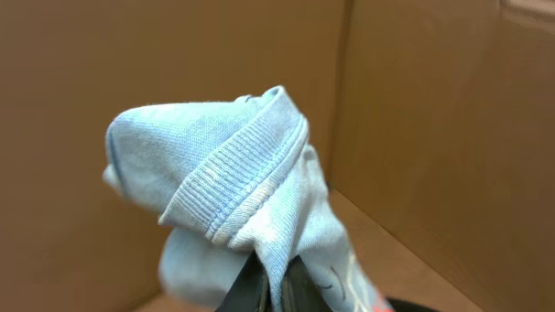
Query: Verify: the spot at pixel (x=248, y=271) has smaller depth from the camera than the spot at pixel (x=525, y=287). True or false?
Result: True.
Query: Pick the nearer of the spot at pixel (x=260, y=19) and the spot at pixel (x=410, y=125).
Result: spot at pixel (x=260, y=19)
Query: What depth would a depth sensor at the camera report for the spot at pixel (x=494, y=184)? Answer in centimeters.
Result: 40.5
